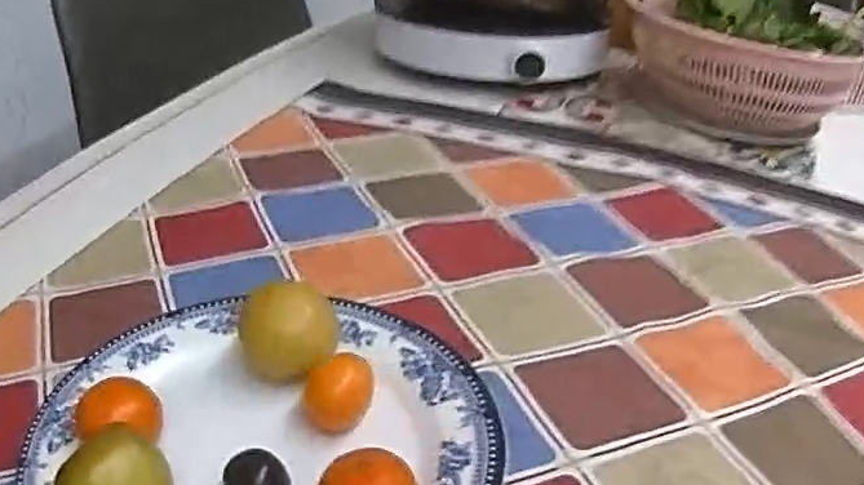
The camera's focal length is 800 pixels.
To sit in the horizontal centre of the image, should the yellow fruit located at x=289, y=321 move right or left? right
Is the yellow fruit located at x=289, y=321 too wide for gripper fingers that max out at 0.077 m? no
